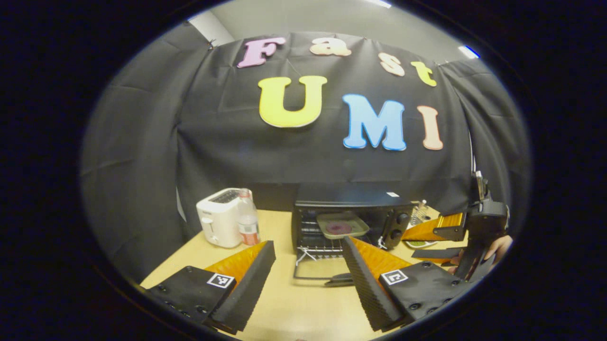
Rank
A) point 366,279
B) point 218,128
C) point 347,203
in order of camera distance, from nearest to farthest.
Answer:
point 366,279 < point 347,203 < point 218,128

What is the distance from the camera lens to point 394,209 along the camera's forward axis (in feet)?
1.202

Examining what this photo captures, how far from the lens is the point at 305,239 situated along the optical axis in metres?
0.455

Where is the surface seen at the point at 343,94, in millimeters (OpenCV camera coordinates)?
(208, -466, 674)

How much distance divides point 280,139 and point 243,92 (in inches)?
15.16

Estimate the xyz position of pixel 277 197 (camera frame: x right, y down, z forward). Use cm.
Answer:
(-13.4, 14.2, 76.5)

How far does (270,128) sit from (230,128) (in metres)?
0.214

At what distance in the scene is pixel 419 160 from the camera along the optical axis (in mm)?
693

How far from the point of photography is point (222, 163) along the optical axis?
71.1cm

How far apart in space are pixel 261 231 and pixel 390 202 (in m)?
0.492

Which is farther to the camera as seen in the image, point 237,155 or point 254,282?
point 237,155

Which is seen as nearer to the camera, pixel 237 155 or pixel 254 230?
pixel 254 230

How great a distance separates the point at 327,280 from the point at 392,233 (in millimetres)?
251

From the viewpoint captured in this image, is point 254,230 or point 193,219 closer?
point 254,230

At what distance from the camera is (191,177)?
715 millimetres

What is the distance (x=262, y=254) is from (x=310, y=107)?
0.718m

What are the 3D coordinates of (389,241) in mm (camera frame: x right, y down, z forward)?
(272, 245, 383)

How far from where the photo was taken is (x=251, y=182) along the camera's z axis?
2.420 ft

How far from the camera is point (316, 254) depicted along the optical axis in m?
0.403

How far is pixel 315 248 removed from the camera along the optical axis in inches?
16.33

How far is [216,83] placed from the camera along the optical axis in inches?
25.81

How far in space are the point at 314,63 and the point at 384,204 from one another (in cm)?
88.7

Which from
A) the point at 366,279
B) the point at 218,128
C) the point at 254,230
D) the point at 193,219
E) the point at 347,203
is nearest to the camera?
the point at 366,279
